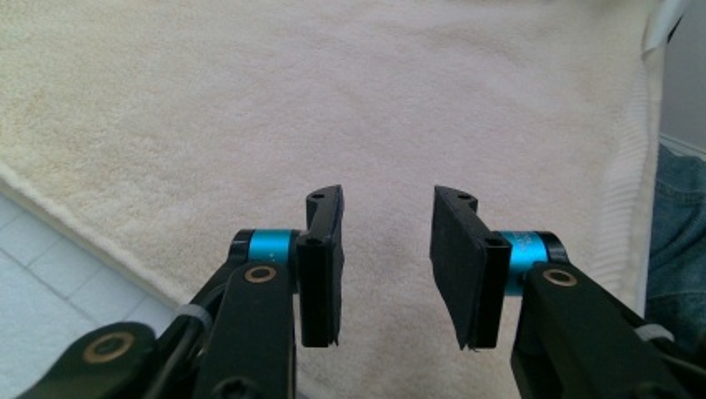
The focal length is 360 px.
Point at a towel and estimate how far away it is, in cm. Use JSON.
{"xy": [350, 100], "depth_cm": 20.6}
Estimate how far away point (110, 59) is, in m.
0.213
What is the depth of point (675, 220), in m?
0.272
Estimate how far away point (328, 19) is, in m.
0.254
